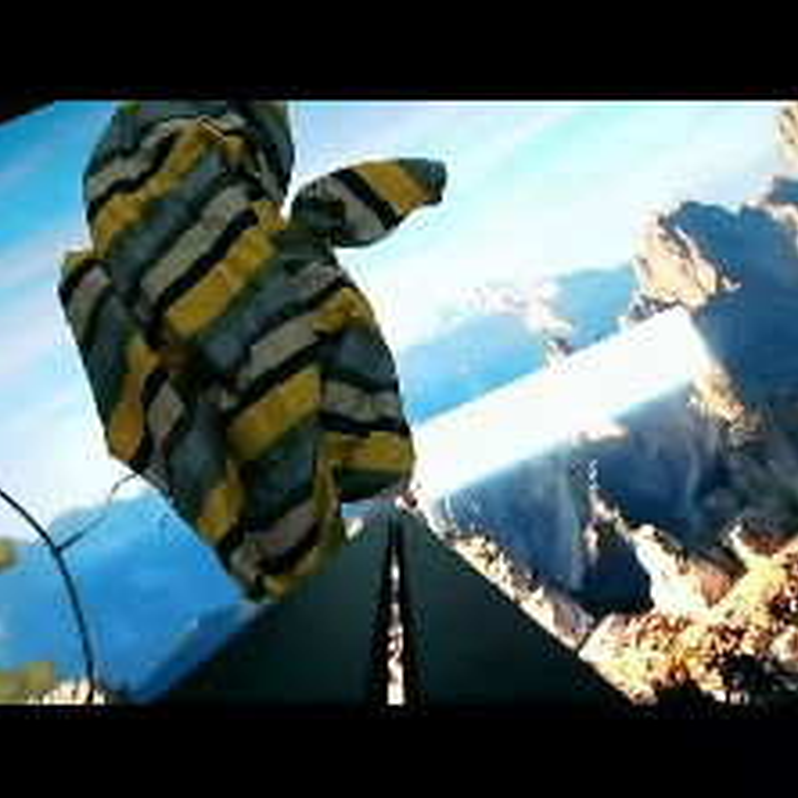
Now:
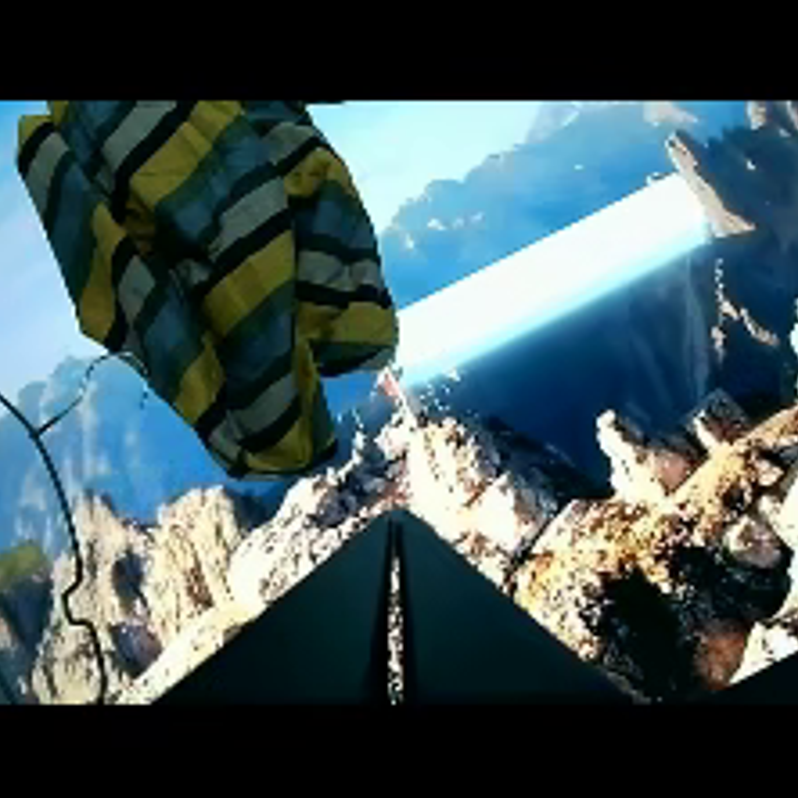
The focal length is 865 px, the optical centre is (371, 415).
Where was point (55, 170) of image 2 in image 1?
[95, 302]
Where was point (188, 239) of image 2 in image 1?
[218, 368]
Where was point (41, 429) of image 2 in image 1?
[61, 546]
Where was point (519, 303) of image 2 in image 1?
[533, 437]
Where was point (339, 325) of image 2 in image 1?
[359, 453]
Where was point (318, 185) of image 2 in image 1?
[343, 321]
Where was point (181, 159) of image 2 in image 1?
[215, 295]
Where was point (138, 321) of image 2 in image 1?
[166, 444]
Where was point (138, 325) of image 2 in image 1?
[165, 447]
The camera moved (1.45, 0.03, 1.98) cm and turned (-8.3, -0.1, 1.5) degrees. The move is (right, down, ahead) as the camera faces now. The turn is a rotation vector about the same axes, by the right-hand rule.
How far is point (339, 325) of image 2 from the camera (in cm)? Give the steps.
In image 1: (359, 453)
Lens distortion: small
With the camera's turn undone = (359, 453) rotated by (8.3, 0.1, -1.5) degrees = (360, 328)
Disparity in x = 360 − 339 = 21 px
Pixels from centre = 360 − 371 = -11 px
Depth = (focal length × move right − pixels from centre × move ahead) / disparity = (865 × 1.45 − (-11) × 1.98) / 21 = (1254.25 − (-21.78)) / 21 = 1276.03 / 21 = 60.8 cm
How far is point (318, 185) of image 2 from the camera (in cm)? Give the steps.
In image 1: (343, 321)
Lens distortion: small
With the camera's turn undone = (343, 321) rotated by (8.3, 0.1, -1.5) degrees = (340, 192)
Disparity in x = 340 − 318 = 22 px
Pixels from centre = 340 − 371 = -31 px
Depth = (focal length × move right − pixels from centre × move ahead) / disparity = (865 × 1.45 − (-31) × 1.98) / 22 = (1254.25 − (-61.38)) / 22 = 1315.63 / 22 = 59.8 cm
